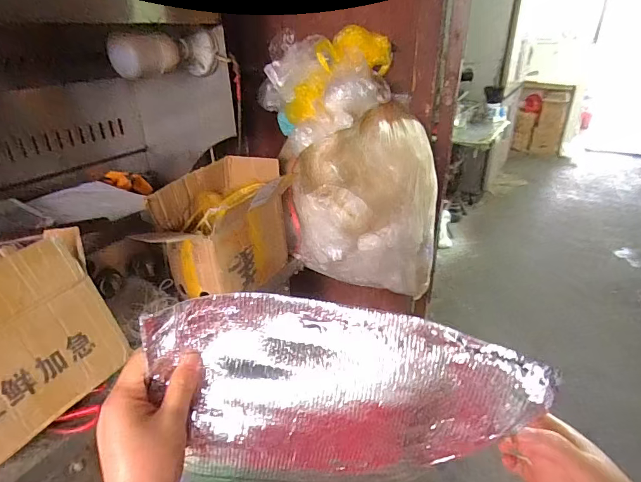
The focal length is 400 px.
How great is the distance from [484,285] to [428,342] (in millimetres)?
2303

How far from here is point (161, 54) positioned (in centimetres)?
80.7

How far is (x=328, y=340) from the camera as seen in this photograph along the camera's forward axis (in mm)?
283

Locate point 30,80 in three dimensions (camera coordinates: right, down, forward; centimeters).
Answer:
(-62.9, -34.9, 87.1)

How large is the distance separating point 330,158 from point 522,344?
171.9 cm

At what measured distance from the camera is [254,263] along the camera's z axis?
0.854 metres

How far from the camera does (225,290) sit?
80.4cm

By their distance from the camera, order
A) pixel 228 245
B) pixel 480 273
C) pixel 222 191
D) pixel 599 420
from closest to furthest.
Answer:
pixel 228 245, pixel 222 191, pixel 599 420, pixel 480 273

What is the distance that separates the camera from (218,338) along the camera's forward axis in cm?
28.9

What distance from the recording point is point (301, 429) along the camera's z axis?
11.08 inches

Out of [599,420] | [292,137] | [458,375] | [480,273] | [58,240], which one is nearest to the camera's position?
[458,375]

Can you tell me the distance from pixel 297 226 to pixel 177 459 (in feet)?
2.433

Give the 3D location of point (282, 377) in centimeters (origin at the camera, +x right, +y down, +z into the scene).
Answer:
(-2.7, 9.6, 28.1)

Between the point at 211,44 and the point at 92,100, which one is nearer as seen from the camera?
the point at 211,44

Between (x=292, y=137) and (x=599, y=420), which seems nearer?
(x=292, y=137)

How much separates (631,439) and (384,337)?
1.832 m

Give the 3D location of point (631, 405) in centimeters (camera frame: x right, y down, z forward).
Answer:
(127.4, 67.4, 164.5)

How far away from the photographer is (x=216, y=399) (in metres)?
0.282

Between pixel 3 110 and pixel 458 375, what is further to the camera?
pixel 3 110

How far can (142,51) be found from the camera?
772 millimetres

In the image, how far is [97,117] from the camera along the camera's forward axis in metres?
1.027

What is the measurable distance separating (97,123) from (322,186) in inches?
24.86

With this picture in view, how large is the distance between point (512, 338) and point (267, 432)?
6.885ft
